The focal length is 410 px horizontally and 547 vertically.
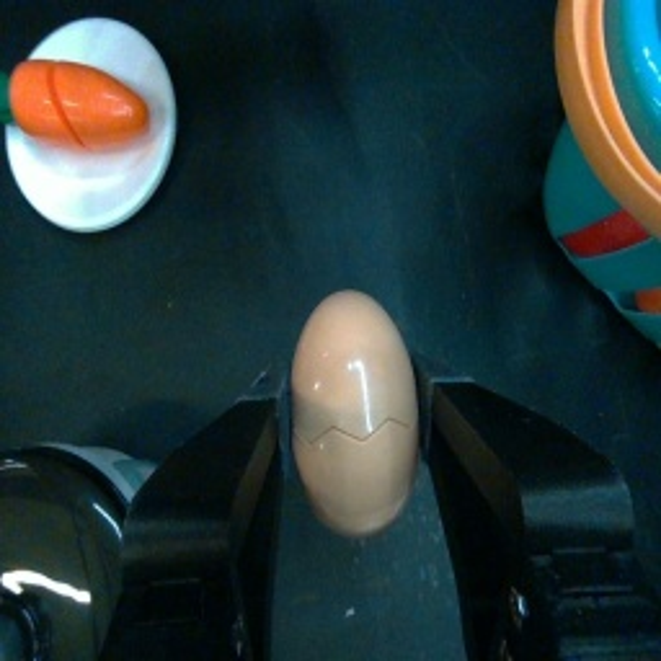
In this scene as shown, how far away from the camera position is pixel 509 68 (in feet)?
0.871

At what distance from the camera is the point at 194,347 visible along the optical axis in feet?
0.803

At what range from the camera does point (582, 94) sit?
140 millimetres

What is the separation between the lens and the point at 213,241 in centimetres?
25.2

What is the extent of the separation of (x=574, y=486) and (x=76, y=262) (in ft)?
0.908

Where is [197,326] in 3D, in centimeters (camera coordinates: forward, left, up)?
(24.6, 8.0, 0.2)

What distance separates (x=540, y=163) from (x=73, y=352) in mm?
306

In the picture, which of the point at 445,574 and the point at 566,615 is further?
the point at 445,574

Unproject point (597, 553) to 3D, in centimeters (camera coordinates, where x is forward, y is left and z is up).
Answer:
(7.2, -4.8, -3.0)

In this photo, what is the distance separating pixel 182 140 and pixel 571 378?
10.47 inches

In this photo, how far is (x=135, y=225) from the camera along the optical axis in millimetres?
254

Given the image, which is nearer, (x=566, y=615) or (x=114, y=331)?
(x=566, y=615)

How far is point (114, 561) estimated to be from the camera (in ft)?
0.526

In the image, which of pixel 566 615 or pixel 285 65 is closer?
pixel 566 615

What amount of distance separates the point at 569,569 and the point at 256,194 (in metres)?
0.227

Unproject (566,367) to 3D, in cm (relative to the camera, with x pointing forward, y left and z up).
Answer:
(24.0, -14.1, -1.6)

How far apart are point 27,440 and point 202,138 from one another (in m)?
0.176

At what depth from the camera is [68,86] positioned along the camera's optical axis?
231 millimetres

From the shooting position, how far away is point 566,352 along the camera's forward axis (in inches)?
9.49

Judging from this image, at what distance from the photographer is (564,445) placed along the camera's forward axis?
8.2cm

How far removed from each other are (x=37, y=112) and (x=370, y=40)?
208 millimetres
